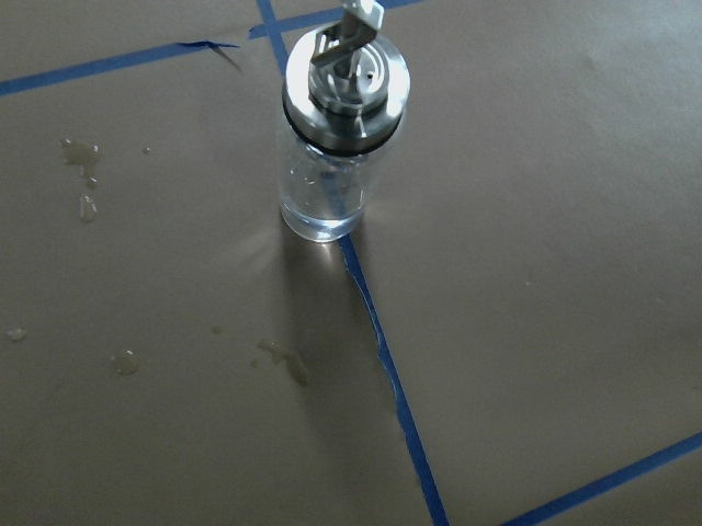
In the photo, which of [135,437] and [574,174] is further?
[574,174]

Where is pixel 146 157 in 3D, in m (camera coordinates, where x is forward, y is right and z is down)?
(0.352, -0.143, -0.072)

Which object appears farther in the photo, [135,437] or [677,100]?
[677,100]

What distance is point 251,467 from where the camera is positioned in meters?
0.329

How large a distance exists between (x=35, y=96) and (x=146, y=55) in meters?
0.080

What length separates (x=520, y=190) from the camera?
15.43 inches

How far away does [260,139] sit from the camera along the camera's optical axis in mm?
367

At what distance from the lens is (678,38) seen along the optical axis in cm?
44.1

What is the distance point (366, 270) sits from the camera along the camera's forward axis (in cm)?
36.3

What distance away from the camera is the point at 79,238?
0.336 metres

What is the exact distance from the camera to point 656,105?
1.394 feet

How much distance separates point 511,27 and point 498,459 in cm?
33.7

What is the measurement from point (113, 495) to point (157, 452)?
3.6 centimetres

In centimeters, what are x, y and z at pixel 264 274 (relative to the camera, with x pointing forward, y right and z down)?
(35.1, -6.1, 0.9)

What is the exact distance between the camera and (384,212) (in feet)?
1.221

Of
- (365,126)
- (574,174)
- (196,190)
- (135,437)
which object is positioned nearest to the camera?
(365,126)

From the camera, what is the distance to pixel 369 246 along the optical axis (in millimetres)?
366

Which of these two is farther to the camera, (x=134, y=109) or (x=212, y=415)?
(x=134, y=109)

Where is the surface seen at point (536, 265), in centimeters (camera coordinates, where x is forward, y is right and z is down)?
(38.3, 13.9, 0.3)

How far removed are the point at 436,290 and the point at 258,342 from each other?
5.16 inches

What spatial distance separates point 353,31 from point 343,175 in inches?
2.89

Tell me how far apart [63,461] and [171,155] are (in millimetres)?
210

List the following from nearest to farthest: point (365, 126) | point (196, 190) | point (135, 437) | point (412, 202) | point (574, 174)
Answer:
point (365, 126) < point (135, 437) < point (196, 190) < point (412, 202) < point (574, 174)
